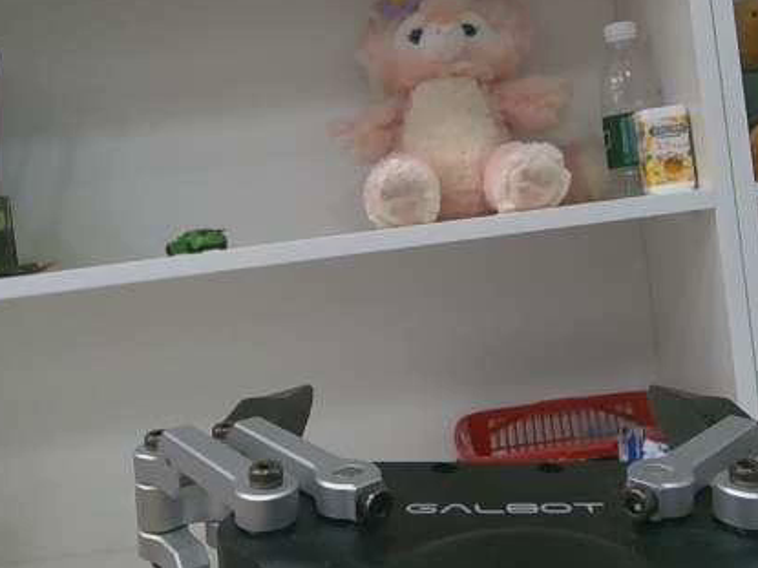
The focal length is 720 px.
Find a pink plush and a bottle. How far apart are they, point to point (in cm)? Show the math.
Pink plush: pixel (444, 55), depth ~ 74.3 cm
Bottle: pixel (627, 88), depth ~ 72.5 cm
Difference across the image ~ 18.8 cm
Depth difference = 74.3 - 72.5 = 1.8 cm
Distance = sqrt(difference across the image**2 + depth difference**2) = sqrt(18.8**2 + 1.8**2) = 18.9 cm
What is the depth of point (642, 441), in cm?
66.6
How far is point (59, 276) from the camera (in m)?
0.626
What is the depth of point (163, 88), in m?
0.864
